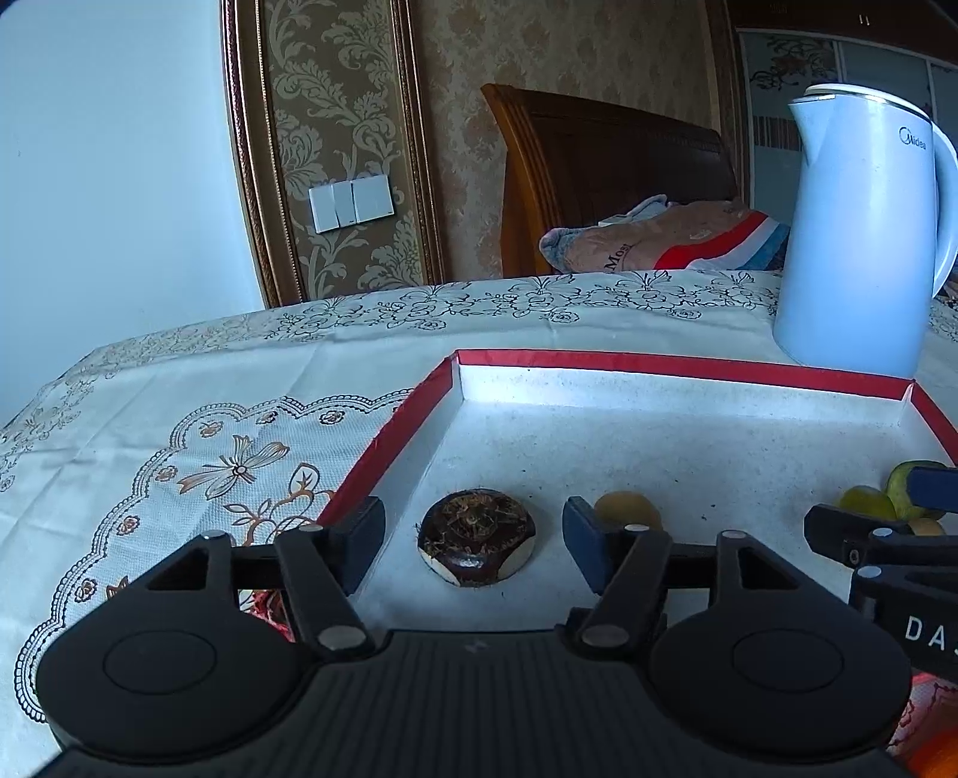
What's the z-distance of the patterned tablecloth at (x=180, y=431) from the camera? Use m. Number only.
0.292
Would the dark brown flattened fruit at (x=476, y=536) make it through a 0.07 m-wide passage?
yes
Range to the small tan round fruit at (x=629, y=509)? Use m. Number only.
0.162
